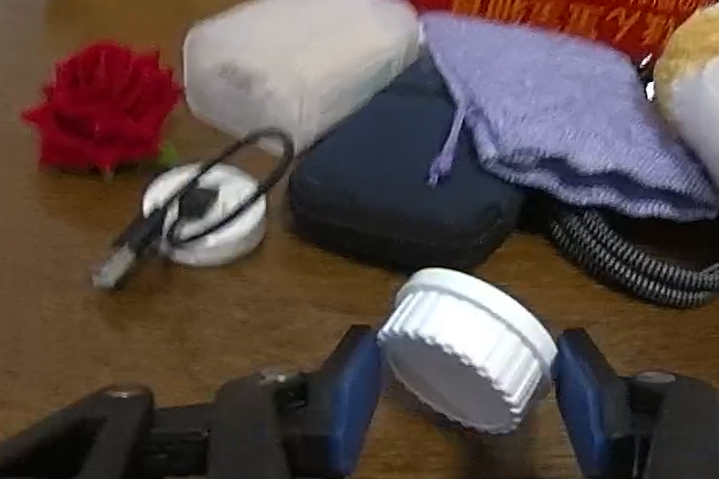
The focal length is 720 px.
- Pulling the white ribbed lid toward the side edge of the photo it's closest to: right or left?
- right
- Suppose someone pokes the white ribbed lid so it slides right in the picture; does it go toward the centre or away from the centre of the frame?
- away from the centre
